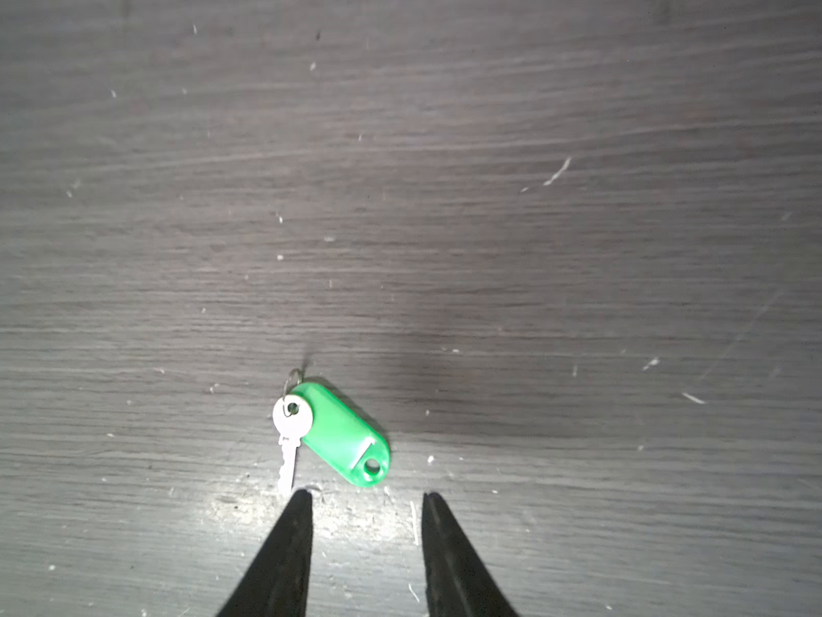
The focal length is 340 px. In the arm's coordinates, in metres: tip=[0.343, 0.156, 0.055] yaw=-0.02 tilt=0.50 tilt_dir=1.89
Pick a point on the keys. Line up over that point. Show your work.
Keys: at (331, 427)
Spot straight below the gripper: (382, 450)
Error right in the image ≈ -0.020 m
Error up in the image ≈ 0.008 m
Image right, in the arm's axes = (cos(yaw), sin(yaw)) = (cos(-0.02), sin(-0.02)) = (1.000, -0.020)
Image up, in the arm's axes = (-sin(yaw), cos(yaw)) = (0.020, 1.000)
Move = error right · image right + error up · image up = -0.020 · (1.000, -0.020) + 0.008 · (0.020, 1.000) = (-0.020, 0.008) m
Target = tip + move = (0.343, 0.156) + (-0.020, 0.008) = (0.323, 0.164) m
Length of the move = √((-0.020)² + 0.008²) = 0.022 m
Lined up to begin with (within 0.02 m)? 0.022 ≥ 0.02, so no
